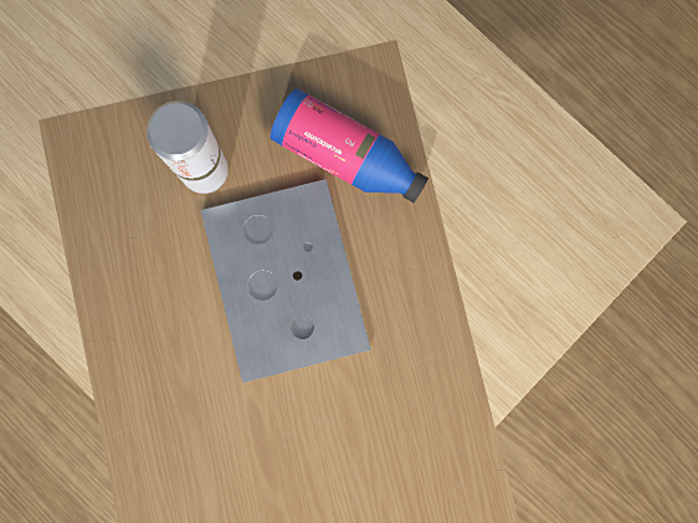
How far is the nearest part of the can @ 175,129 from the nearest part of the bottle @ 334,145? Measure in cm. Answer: about 5.2 cm
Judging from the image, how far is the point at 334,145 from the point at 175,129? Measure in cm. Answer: about 16.1 cm
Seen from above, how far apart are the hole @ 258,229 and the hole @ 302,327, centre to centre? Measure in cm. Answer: about 11.5 cm
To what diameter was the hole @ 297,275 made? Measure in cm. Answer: about 1.0 cm
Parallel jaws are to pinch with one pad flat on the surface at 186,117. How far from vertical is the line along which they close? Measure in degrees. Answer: about 0°
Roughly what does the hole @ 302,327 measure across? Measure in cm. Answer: about 2.4 cm
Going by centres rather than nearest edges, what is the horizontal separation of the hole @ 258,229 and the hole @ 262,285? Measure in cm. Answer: about 6.0 cm
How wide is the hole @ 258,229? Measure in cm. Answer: about 3.2 cm
